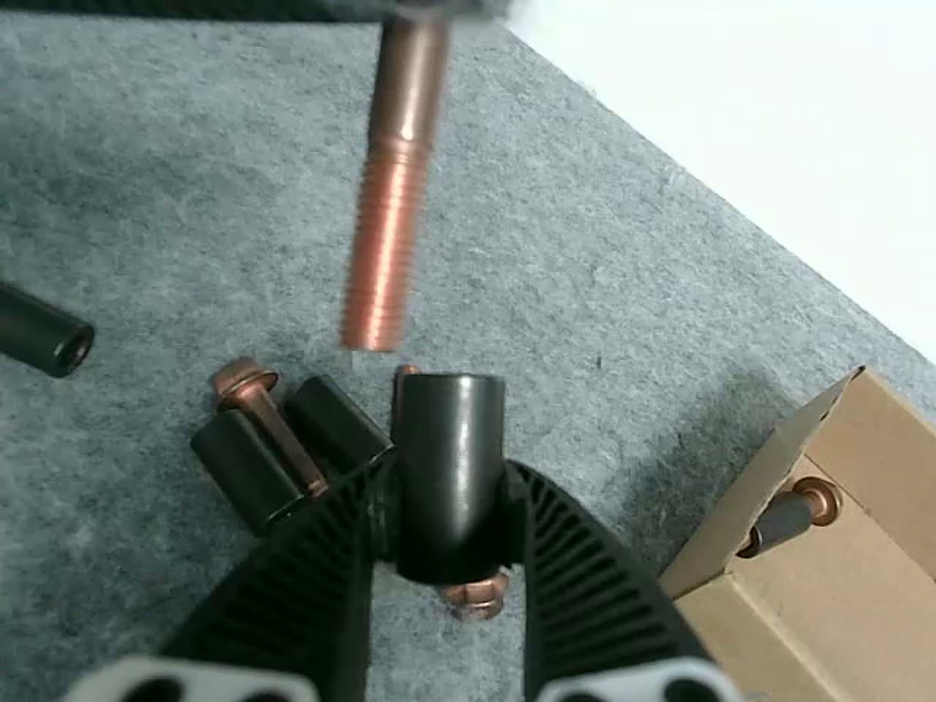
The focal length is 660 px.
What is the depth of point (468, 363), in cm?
25.2
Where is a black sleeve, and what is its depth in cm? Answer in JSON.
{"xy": [451, 455], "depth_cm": 11.9}
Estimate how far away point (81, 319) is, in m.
0.189
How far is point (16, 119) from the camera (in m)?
0.234
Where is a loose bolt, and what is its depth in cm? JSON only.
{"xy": [250, 397], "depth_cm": 19.3}
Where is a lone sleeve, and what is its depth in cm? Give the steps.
Pixel: (43, 331)
Edges: (23, 361), (50, 305)
Span in the image = sqrt((50 - 23)^2 + (361 - 305)^2) = 62 px
Actual span ≈ 1.7 cm
Distance = focal length * actual span / span in the image = 660 * 1.7 / 62 = 18.1 cm
